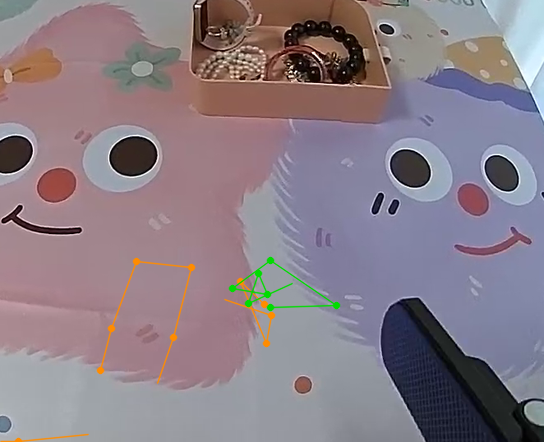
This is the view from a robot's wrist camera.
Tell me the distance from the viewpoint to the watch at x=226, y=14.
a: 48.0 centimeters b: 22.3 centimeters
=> a: 48.0 centimeters
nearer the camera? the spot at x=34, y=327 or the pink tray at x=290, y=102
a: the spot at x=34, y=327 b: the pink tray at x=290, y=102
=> a: the spot at x=34, y=327
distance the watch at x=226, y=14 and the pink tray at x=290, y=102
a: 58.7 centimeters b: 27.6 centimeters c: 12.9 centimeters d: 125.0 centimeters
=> c: 12.9 centimeters
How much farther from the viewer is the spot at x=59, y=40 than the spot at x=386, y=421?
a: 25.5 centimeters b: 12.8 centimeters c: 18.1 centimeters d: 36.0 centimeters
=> b: 12.8 centimeters
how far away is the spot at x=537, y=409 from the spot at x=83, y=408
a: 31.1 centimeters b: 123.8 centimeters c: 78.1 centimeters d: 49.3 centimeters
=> a: 31.1 centimeters
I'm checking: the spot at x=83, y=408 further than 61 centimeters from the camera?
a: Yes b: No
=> b: No
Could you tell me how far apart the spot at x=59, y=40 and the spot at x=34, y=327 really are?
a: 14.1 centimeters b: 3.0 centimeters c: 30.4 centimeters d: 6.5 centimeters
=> c: 30.4 centimeters
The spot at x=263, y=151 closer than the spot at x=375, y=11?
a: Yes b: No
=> a: Yes
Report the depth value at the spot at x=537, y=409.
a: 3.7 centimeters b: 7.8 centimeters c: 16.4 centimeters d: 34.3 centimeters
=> b: 7.8 centimeters
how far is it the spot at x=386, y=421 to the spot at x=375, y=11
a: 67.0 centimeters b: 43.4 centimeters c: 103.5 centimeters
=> b: 43.4 centimeters
